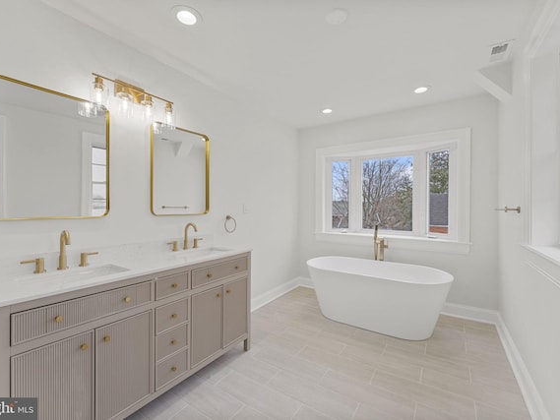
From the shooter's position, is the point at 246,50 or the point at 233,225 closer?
the point at 246,50

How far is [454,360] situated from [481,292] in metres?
1.12

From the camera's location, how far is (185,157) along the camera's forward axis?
241 centimetres

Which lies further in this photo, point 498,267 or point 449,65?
point 498,267

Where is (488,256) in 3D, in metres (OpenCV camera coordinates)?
(2.24, 0.50, 2.82)

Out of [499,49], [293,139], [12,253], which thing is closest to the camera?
[12,253]

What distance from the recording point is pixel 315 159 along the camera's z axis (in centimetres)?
396

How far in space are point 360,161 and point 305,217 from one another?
3.84ft

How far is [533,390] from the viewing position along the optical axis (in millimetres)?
1592

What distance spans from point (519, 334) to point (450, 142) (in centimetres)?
207

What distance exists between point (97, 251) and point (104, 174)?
519mm

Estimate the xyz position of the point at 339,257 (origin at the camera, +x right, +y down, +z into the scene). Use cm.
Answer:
(79, 63, 354)

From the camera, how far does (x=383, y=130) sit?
11.2ft

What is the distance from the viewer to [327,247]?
3865 mm

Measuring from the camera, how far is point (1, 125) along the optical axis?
57.1 inches

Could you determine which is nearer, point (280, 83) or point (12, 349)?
point (12, 349)

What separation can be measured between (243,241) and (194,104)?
1.50 metres

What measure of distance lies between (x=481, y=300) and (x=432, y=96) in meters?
2.27

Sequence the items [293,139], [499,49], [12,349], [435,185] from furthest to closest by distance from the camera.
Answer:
[293,139] > [435,185] > [499,49] > [12,349]

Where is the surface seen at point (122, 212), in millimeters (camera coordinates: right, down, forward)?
(-1139, 22, 1953)

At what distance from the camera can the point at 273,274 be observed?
3576 mm

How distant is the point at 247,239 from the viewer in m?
3.11

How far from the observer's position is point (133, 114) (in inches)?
79.1
